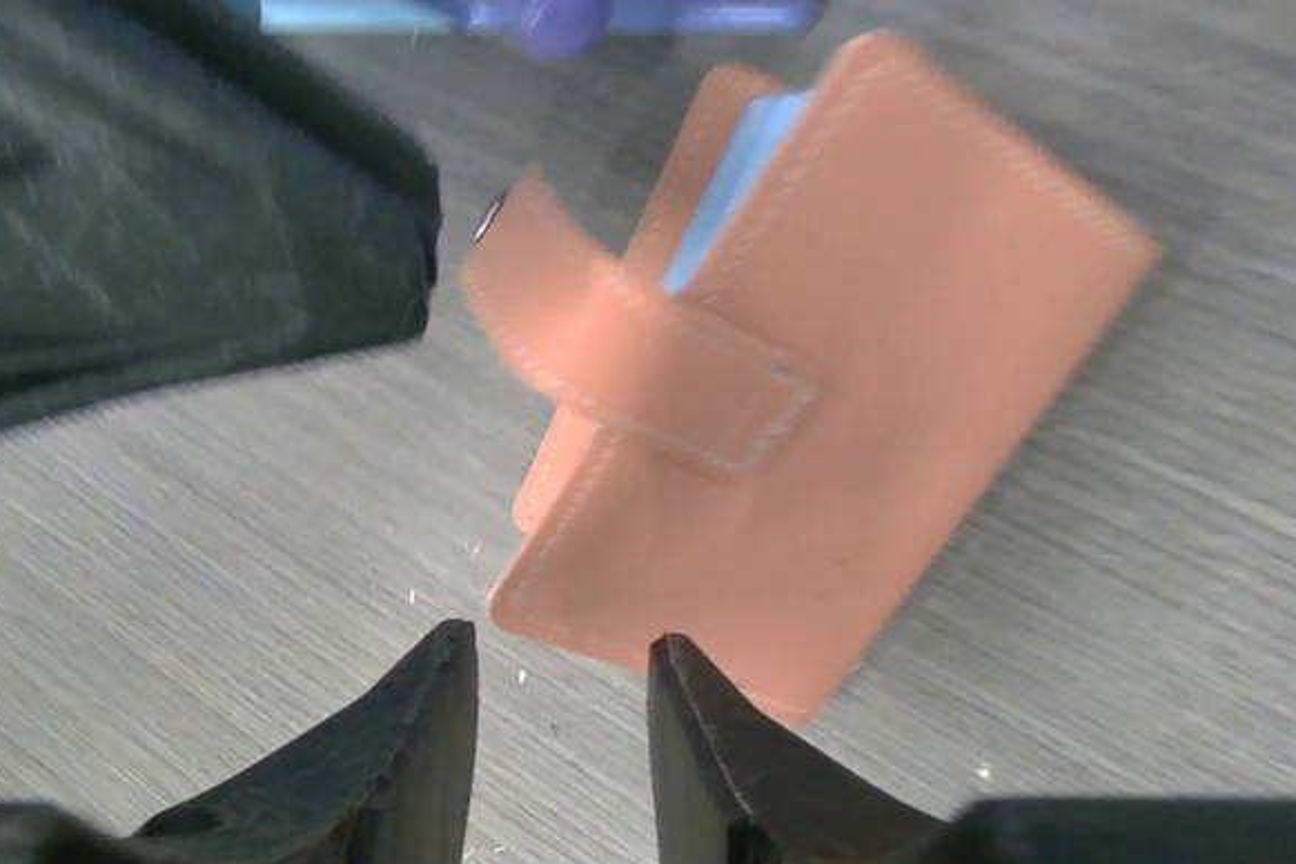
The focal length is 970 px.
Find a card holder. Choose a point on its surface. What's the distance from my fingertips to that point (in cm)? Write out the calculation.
Where the fingertips would meet: at (560, 646), depth ~ 14.9 cm
Card holder: at (800, 366), depth ~ 15.2 cm
Ahead = object depth - fingertip depth = 15.2 - 14.9 = 0.3 cm
Right of the fingertips ~ 3.8 cm
Down from the fingertips ~ -4.4 cm
Straight-line distance = sqrt(ahead**2 + right**2 + down**2) = sqrt(0.3**2 + 3.8**2 + (-4.4)**2) = 5.8 cm
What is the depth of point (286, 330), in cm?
9.4
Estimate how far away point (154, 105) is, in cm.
8.1
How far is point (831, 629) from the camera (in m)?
0.179
